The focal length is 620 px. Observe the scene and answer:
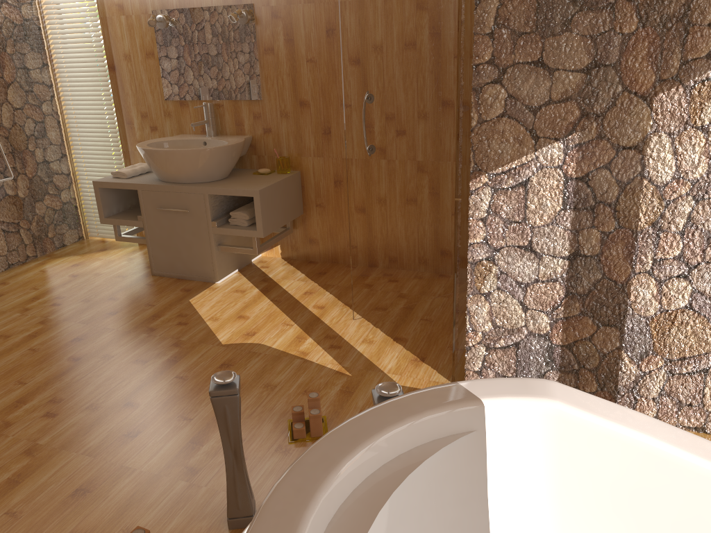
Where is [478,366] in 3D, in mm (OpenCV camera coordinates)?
(456, 373, 2290)

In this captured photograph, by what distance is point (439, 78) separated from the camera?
2.82 metres

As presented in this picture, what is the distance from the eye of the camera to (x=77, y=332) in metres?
3.04

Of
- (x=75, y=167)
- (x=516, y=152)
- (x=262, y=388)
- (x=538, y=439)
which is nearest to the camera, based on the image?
(x=538, y=439)

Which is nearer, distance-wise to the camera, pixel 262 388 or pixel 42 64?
pixel 262 388

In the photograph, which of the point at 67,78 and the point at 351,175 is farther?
the point at 67,78

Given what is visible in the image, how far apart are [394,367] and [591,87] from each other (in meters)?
1.34

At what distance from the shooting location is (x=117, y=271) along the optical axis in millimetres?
3837

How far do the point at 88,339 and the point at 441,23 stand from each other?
86.9 inches

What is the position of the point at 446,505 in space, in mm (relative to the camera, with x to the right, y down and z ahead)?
(167, 440, 1132)

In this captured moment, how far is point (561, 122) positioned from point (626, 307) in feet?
2.10

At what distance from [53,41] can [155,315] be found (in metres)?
2.17

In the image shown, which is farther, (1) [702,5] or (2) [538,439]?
(1) [702,5]

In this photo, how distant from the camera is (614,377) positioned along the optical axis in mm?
2111

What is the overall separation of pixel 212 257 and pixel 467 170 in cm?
192

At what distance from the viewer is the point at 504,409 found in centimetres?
111

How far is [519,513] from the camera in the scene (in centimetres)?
117

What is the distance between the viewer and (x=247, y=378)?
2559 millimetres

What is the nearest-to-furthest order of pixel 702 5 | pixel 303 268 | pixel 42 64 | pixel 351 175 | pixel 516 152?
pixel 702 5, pixel 516 152, pixel 351 175, pixel 303 268, pixel 42 64

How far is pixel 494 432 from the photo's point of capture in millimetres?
1119

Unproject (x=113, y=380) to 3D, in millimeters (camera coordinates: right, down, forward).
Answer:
(-1016, 480, 2586)

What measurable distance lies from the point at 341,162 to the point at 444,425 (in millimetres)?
2647

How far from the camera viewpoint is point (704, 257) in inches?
73.9
